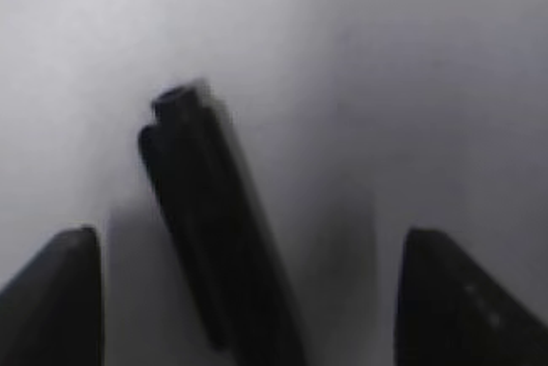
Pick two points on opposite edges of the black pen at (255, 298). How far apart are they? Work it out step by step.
Real span ≈ 1.5 cm
Edges: (200, 318), (289, 286)
Apparent span = √((289 - 200)² + (318 - 286)²) = 95 px
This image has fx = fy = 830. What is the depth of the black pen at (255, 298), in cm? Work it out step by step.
Depth = focal length × real span / apparent span = 830 × 1.5 / 95 = 13.1 cm
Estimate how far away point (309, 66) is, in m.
0.130
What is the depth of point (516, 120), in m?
0.130
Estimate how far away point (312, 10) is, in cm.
12.8
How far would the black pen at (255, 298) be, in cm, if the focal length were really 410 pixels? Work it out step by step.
Depth = focal length × real span / apparent span = 410 × 1.5 / 95 = 6.5 cm
